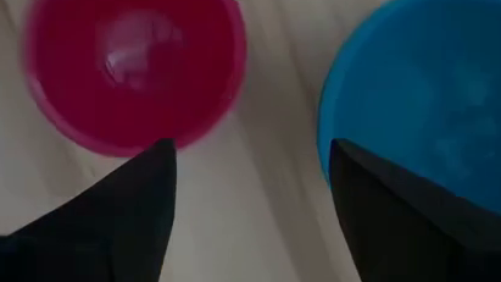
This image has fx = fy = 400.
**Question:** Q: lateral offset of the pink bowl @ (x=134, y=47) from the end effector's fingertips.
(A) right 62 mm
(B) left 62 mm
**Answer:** B

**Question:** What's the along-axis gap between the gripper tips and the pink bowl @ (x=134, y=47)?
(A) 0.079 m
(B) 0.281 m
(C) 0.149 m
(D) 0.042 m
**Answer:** C

